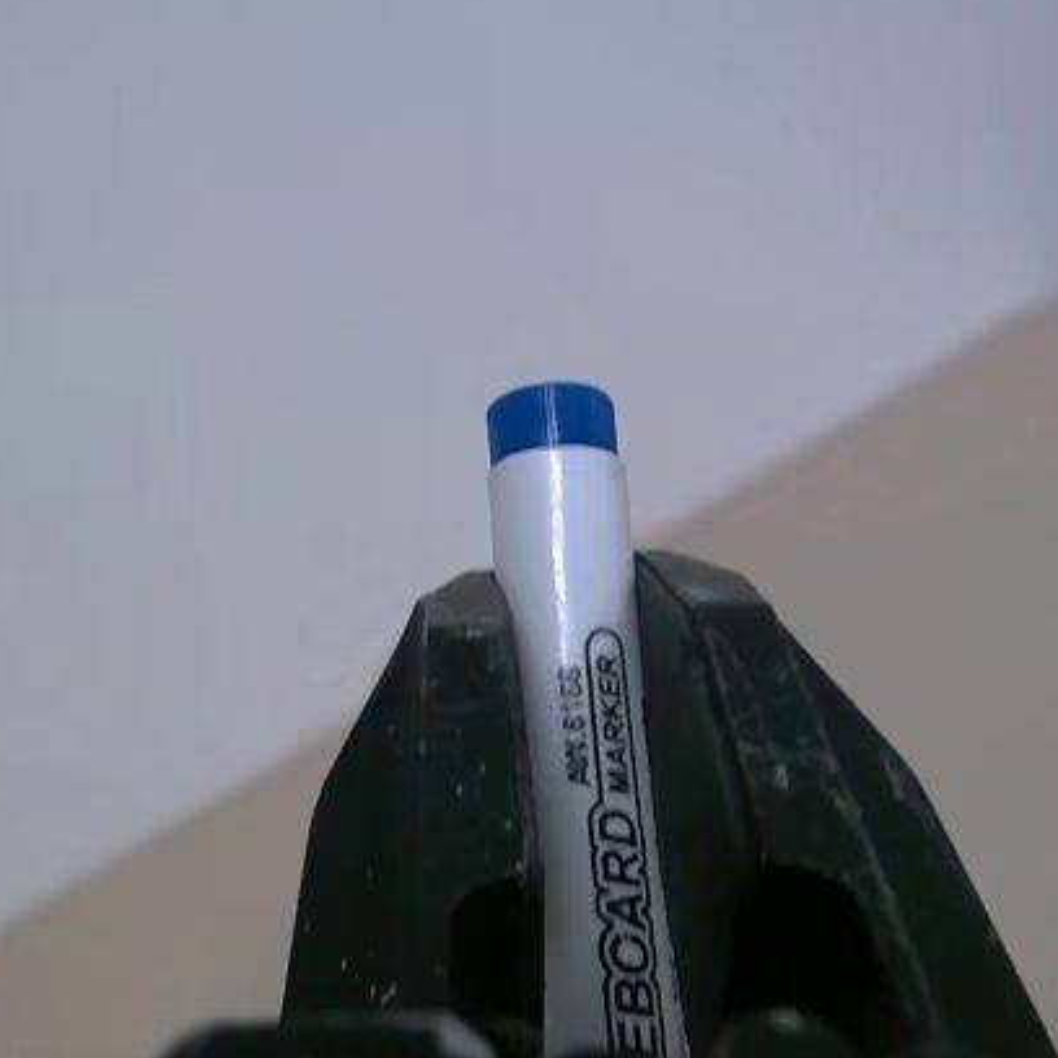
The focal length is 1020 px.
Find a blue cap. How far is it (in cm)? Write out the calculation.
Pixel: (543, 416)
Opposite edges: (487, 425), (614, 414)
Size in pixels = sqrt((614 - 487)**2 + (425 - 414)**2) = 127 px
Physical size ~ 1.3 cm
Depth = focal length * physical size / size in pixels = 1020 * 1.3 / 127 = 10.4 cm
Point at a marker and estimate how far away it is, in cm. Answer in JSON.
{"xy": [564, 569], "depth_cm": 9.3}
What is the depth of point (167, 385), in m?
0.50
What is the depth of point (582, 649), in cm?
8.9
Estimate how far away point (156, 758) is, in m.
0.54
